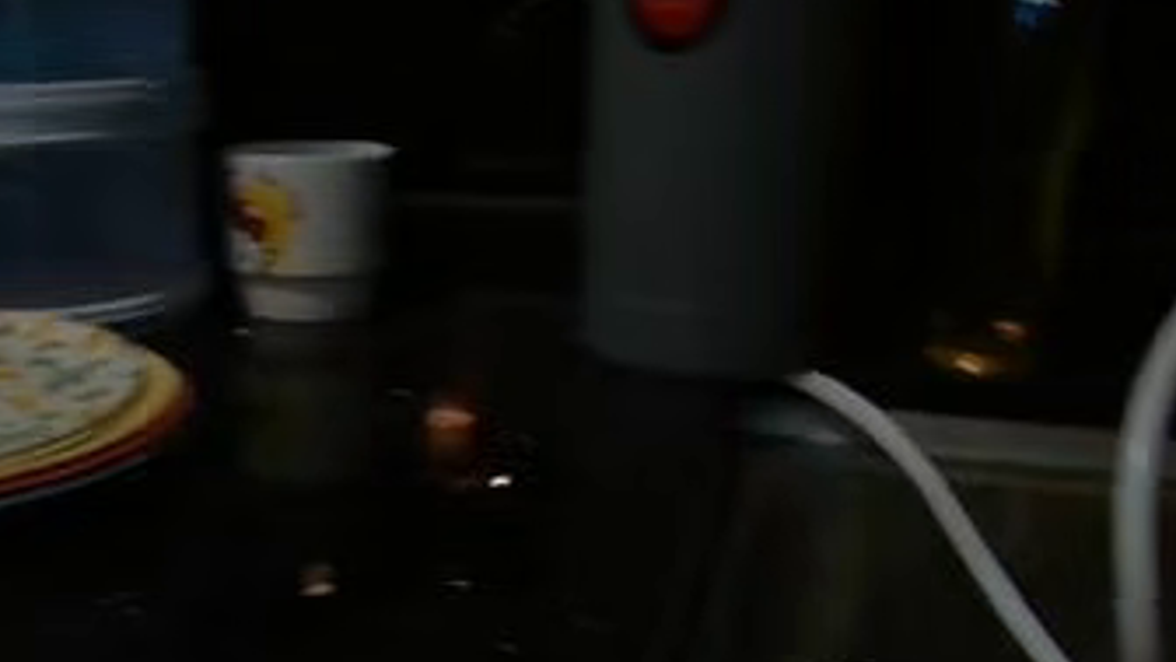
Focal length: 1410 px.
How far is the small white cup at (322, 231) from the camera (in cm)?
69.6
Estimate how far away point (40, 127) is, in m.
0.618
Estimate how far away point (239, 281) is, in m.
0.714
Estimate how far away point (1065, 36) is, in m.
0.584
